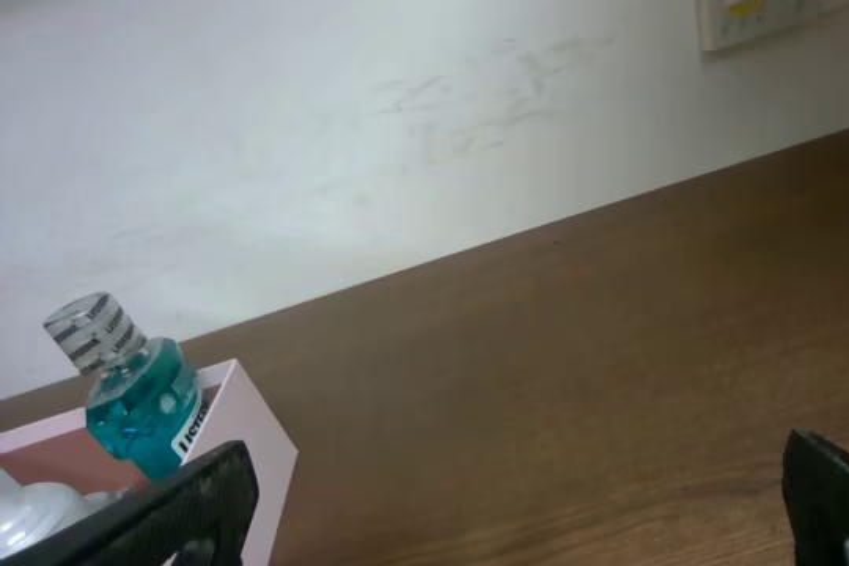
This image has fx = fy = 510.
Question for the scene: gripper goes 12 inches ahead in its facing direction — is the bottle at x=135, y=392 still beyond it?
nope

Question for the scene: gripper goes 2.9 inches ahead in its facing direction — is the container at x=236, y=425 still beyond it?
yep

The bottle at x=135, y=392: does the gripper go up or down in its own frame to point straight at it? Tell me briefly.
It's down.

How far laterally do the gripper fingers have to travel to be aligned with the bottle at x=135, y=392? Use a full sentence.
The arm's lateral step to align the jaws with the bottle at x=135, y=392 is 7.4 inches left.

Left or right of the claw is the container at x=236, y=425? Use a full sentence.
To line up with the container at x=236, y=425, the gripper must shift left.

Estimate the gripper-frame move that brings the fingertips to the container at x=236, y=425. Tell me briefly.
Move 6.6 inches left, 5.7 inches down and 7.1 inches forward.

